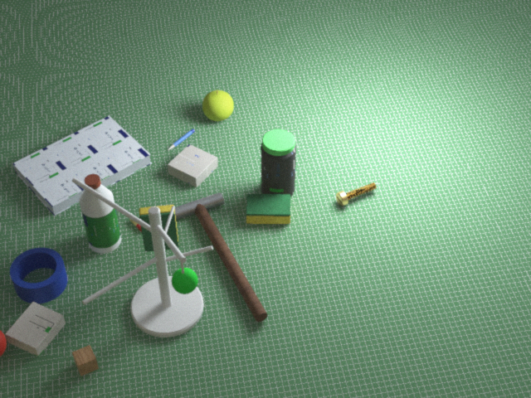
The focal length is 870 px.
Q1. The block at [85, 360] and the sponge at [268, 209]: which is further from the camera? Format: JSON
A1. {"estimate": "sponge"}

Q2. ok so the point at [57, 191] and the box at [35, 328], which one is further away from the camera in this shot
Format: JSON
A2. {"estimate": "point at [57, 191]"}

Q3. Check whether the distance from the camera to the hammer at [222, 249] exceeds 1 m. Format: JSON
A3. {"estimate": true}

